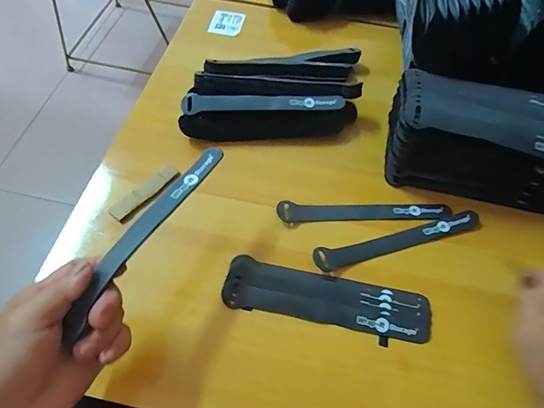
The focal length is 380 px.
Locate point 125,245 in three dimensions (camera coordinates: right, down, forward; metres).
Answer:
(-0.114, 0.032, 0.296)

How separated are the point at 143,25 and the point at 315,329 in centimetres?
165.7

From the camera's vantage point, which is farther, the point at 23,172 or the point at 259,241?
the point at 23,172

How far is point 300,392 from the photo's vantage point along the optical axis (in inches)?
13.48

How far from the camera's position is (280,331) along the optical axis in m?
0.364

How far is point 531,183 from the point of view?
1.381 feet

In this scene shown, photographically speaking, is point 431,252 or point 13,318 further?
point 431,252

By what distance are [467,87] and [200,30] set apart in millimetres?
402

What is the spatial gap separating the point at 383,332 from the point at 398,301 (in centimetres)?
3.4

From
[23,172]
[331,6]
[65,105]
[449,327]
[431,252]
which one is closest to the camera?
[449,327]

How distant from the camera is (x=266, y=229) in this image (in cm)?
41.7

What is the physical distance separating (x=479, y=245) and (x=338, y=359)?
0.661 ft

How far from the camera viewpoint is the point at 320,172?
466 millimetres

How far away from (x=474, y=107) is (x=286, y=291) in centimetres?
26.4

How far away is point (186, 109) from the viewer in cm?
46.8

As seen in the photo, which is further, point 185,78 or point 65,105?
point 65,105

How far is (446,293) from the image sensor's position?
15.07 inches

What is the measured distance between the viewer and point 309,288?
38.0 cm

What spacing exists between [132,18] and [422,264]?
63.99 inches

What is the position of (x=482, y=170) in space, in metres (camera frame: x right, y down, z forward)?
(0.231, -0.036, 0.417)

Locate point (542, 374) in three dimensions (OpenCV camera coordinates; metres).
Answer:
(0.206, 0.130, 0.291)

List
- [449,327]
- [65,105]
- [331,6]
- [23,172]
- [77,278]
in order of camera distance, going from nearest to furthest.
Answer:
[77,278]
[449,327]
[331,6]
[23,172]
[65,105]

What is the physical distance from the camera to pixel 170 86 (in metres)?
0.527
